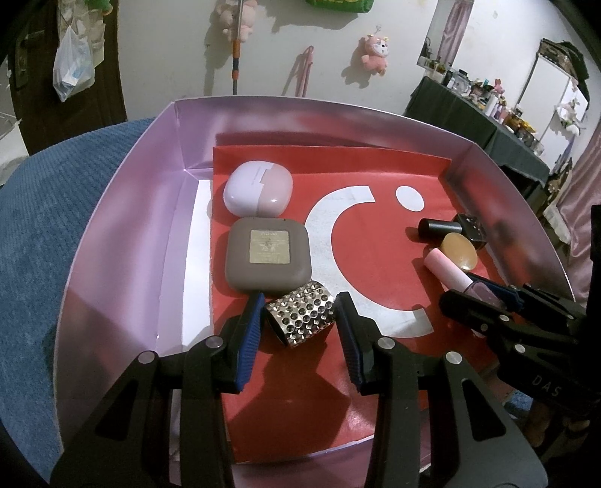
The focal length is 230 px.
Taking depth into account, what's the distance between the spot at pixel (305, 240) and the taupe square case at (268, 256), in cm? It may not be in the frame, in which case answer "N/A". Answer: 2.6 cm
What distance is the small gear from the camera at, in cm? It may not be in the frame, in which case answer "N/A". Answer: N/A
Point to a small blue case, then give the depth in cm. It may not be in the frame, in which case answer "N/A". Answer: N/A
